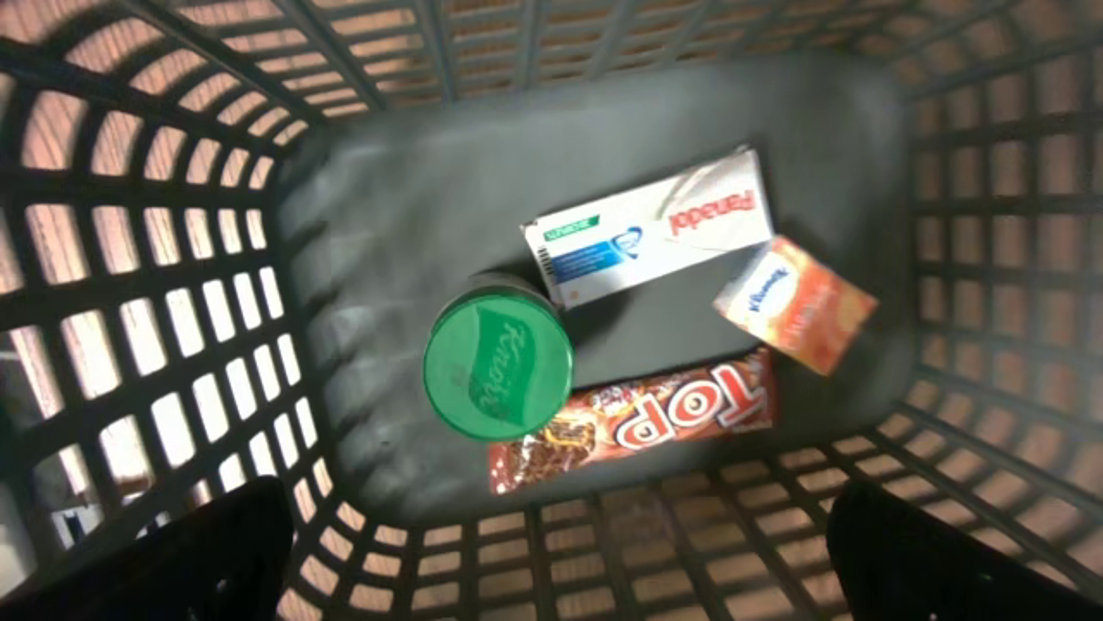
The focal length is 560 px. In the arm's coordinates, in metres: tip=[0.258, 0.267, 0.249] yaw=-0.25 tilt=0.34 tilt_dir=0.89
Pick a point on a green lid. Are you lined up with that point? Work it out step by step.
Green lid: at (500, 354)
Spot straight below the gripper: (508, 355)
Error right in the picture ≈ -0.002 m
Error up in the picture ≈ 0.000 m
Picture right, in the arm's axes = (cos(yaw), sin(yaw)) = (cos(-0.25), sin(-0.25)) = (0.969, -0.247)
Picture up, in the arm's axes = (-sin(yaw), cos(yaw)) = (0.247, 0.969)
Move = error right × picture right + error up × picture up = -0.002 × (0.969, -0.247) + 0.000 × (0.247, 0.969) = (-0.002, 0.000) m
Target = tip + move = (0.258, 0.267) + (-0.002, 0.000) = (0.256, 0.267) m
Length of the move = √((-0.002)² + 0.000²) = 0.002 m
Lined up (within 0.02 m)? 0.002 < 0.02, so yes
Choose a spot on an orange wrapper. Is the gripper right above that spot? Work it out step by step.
Orange wrapper: at (790, 302)
Spot straight below the gripper: (508, 355)
Error right in the picture ≈ 0.160 m
Error up in the picture ≈ 0.007 m
Picture right, in the arm's axes = (cos(yaw), sin(yaw)) = (cos(-0.25), sin(-0.25)) = (0.969, -0.247)
Picture up, in the arm's axes = (-sin(yaw), cos(yaw)) = (0.247, 0.969)
Move = error right × picture right + error up × picture up = 0.160 × (0.969, -0.247) + 0.007 × (0.247, 0.969) = (0.157, -0.033) m
Target = tip + move = (0.258, 0.267) + (0.157, -0.033) = (0.415, 0.234) m
Length of the move = √(0.157² + (-0.033)²) = 0.160 m
Lined up (within 0.02 m)? 0.160 ≥ 0.02, so no
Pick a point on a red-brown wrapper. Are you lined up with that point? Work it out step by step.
Red-brown wrapper: at (707, 402)
Spot straight below the gripper: (508, 355)
Error right in the picture ≈ 0.121 m
Error up in the picture ≈ -0.052 m
Picture right, in the arm's axes = (cos(yaw), sin(yaw)) = (cos(-0.25), sin(-0.25)) = (0.969, -0.247)
Picture up, in the arm's axes = (-sin(yaw), cos(yaw)) = (0.247, 0.969)
Move = error right × picture right + error up × picture up = 0.121 × (0.969, -0.247) + (-0.052) × (0.247, 0.969) = (0.104, -0.080) m
Target = tip + move = (0.258, 0.267) + (0.104, -0.080) = (0.362, 0.187) m
Length of the move = √(0.104² + (-0.080)²) = 0.131 m
Lined up (within 0.02 m)? 0.131 ≥ 0.02, so no
